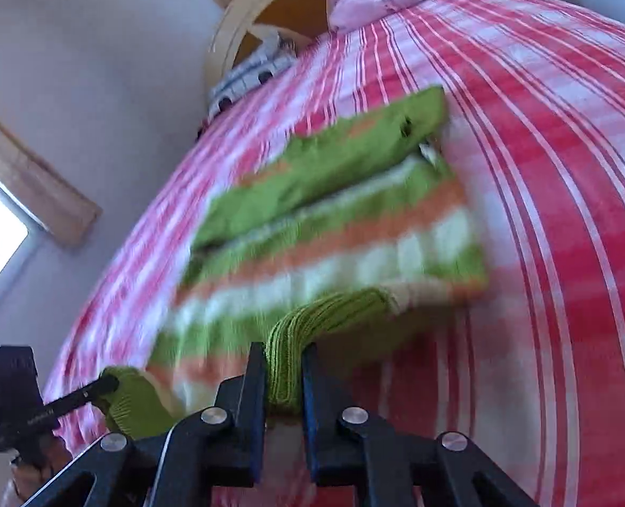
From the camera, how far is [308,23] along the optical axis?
1.510 m

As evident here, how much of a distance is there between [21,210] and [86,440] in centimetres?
165.0

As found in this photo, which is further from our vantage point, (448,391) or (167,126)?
(167,126)

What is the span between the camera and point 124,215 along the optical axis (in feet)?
5.581

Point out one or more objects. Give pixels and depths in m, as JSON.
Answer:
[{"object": "sweater", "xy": [329, 229], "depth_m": 0.335}]

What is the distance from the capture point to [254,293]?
33.9 centimetres

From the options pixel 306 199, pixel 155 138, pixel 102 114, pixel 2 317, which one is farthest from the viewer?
pixel 155 138

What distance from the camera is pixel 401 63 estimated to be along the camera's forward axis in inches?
22.97

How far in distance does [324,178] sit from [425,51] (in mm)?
436

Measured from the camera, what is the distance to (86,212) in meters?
1.456

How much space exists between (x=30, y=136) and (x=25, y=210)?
446 mm

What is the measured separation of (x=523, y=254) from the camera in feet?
0.639

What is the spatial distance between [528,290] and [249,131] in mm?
874

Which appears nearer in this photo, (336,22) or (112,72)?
(336,22)

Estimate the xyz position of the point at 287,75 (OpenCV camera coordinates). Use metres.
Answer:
(-0.088, -0.757, 1.247)

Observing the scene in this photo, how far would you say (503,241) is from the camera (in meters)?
0.211

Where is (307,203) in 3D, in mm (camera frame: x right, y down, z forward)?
(-6, -60, 393)

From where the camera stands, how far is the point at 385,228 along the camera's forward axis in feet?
0.943
